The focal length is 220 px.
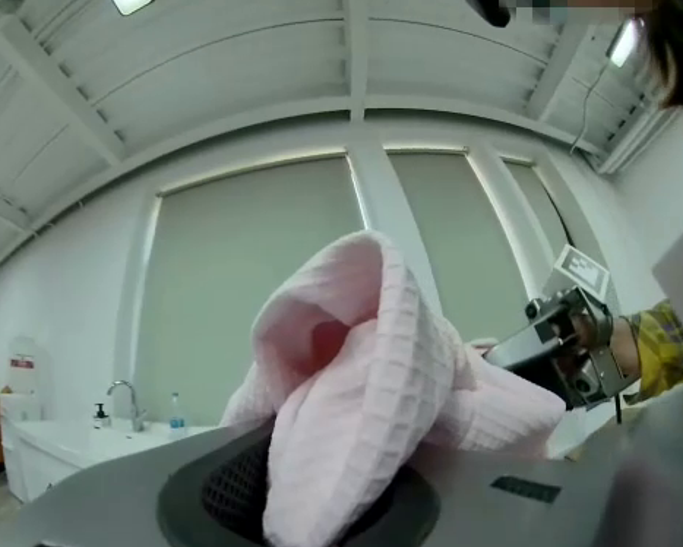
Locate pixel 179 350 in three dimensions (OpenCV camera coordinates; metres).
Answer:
(-0.898, 0.415, 0.963)

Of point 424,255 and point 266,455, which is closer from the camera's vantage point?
point 266,455

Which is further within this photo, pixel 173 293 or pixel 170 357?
pixel 173 293

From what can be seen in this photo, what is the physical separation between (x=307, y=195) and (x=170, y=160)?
1.239 meters

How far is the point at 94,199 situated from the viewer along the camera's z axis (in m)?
1.277

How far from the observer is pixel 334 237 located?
51.61 inches

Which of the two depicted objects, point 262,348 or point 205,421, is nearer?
point 262,348

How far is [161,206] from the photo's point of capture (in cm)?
139.4

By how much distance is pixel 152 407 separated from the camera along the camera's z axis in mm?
801

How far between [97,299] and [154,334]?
0.523m

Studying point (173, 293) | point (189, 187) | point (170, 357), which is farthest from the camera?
point (189, 187)

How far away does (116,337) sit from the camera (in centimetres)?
81.4

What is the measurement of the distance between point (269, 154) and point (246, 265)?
82.6 cm

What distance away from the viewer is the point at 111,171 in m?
1.165

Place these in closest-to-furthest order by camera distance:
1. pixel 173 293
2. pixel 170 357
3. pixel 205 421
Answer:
1. pixel 205 421
2. pixel 170 357
3. pixel 173 293

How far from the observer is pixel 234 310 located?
1.088m

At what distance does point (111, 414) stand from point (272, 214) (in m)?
1.560

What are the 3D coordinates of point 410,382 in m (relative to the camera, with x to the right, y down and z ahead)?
(0.023, 0.033, 0.064)

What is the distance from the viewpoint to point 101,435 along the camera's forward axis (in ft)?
1.440

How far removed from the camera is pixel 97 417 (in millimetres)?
525

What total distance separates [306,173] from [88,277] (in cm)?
178.4

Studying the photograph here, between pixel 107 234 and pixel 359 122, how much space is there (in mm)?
2094

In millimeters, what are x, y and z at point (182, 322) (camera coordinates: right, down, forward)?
(-911, 264, 1033)
